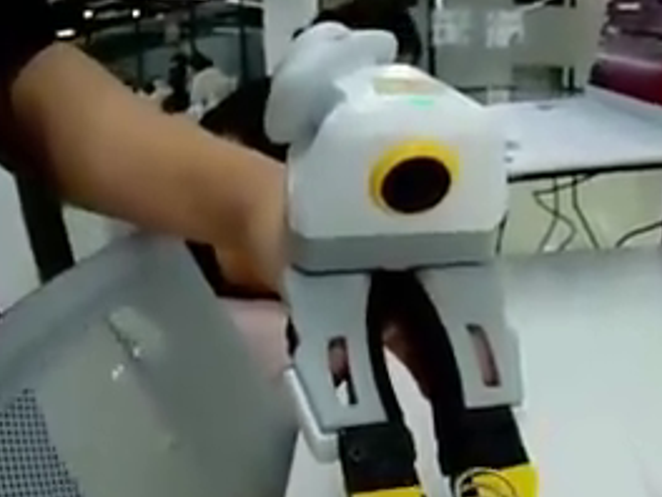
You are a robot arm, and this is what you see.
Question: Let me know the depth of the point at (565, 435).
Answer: roughly 31.1 cm

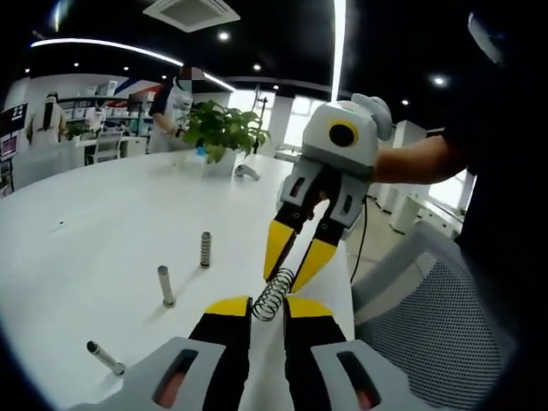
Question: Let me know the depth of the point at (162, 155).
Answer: roughly 103.2 cm

